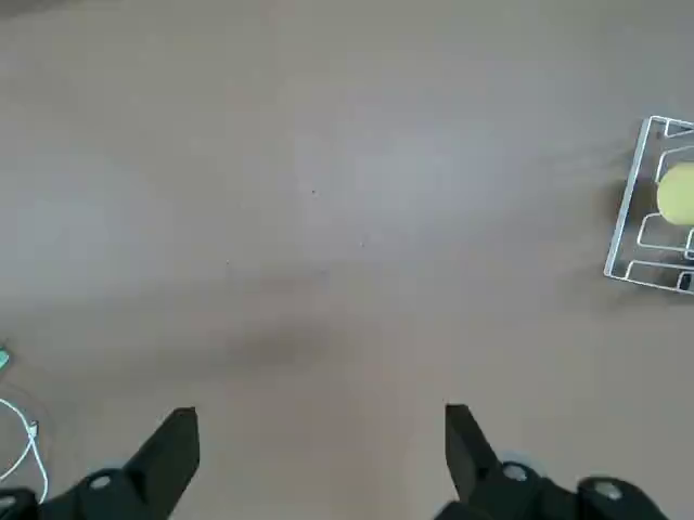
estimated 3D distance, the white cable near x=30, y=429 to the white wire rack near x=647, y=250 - 92.8cm
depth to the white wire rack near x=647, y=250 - 59.7cm
